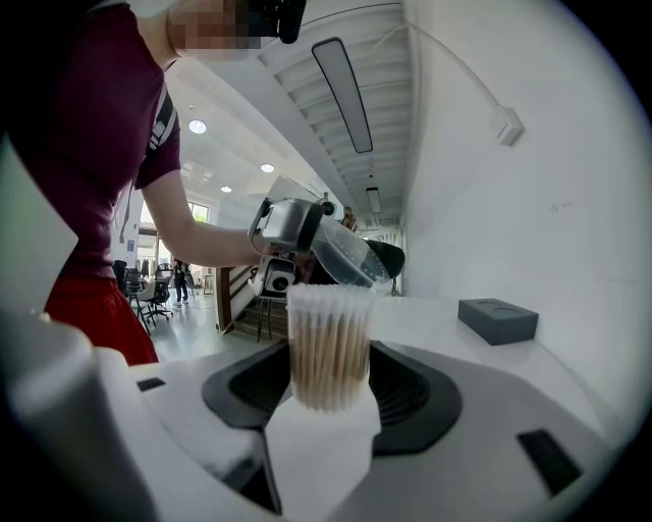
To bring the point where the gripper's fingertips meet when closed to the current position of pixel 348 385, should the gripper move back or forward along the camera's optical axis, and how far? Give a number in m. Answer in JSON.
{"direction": "back", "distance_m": 0.029}

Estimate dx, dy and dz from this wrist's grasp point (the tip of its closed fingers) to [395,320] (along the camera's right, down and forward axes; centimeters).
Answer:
(26.2, 15.4, 42.9)

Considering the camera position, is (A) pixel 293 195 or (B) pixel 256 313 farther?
(B) pixel 256 313

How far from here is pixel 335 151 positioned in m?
1.950

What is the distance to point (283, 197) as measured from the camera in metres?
0.163

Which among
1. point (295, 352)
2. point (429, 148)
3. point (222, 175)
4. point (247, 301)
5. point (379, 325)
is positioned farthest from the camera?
point (222, 175)

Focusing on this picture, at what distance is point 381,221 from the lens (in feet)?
13.084

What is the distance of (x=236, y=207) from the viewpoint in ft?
8.536

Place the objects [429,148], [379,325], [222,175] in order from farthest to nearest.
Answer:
[222,175] → [429,148] → [379,325]

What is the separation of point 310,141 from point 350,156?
75.6cm

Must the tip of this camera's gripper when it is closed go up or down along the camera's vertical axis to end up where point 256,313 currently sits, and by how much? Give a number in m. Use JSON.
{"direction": "down", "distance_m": 0.676}

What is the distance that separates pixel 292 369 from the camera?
0.266ft

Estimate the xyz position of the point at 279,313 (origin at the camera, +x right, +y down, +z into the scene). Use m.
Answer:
(-0.646, 0.638, 1.951)

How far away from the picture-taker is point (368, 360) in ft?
0.282

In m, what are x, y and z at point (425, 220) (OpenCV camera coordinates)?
(1.046, -0.484, 1.465)

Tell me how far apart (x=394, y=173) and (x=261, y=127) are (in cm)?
232.3

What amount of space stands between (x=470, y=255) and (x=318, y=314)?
88.2 centimetres

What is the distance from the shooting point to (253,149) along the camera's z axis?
7.124 ft

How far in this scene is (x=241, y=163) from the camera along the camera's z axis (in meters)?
2.488

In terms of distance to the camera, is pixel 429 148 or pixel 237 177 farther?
pixel 237 177

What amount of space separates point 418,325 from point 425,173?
1.481m

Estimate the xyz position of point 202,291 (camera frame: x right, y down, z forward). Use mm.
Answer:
(-3837, 775, 3898)

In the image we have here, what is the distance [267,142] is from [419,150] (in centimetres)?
229.1

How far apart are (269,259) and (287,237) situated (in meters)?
0.102

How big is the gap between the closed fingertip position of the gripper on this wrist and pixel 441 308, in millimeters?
756

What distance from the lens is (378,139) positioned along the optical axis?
165.4 cm

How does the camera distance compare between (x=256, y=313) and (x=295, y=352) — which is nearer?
(x=295, y=352)
